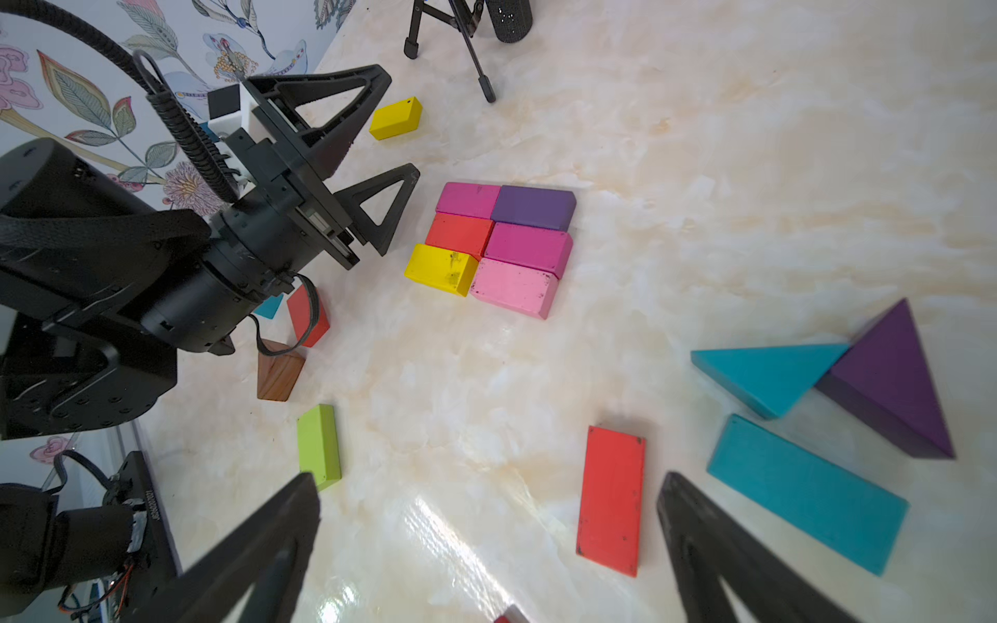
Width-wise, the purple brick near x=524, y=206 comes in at 2.9cm.
